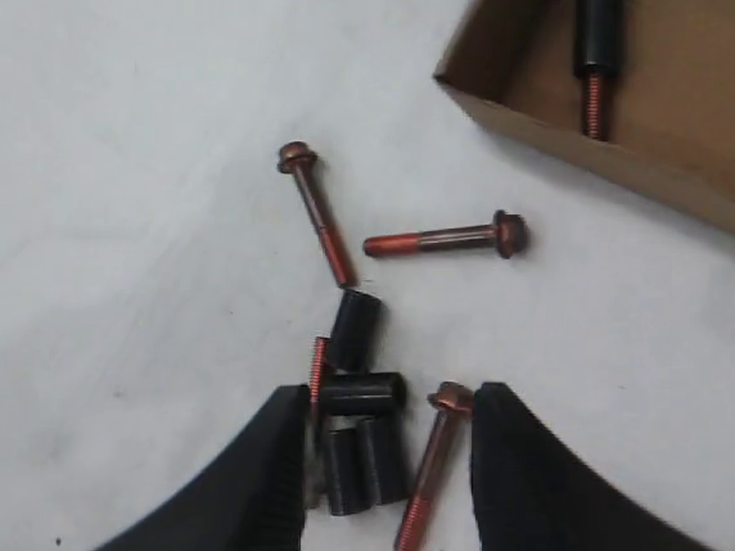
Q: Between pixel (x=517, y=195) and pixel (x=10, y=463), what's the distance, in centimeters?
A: roughly 32.7 centimeters
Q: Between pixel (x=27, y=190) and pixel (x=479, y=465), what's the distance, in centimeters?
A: roughly 38.0 centimeters
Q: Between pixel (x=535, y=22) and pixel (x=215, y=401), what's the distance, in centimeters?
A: roughly 23.2 centimeters
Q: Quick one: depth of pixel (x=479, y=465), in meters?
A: About 0.111 meters.
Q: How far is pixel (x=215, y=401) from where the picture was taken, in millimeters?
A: Pixel (x=215, y=401) sits about 321 millimeters away.
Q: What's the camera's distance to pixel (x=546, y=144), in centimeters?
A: The depth is 24.1 centimeters.
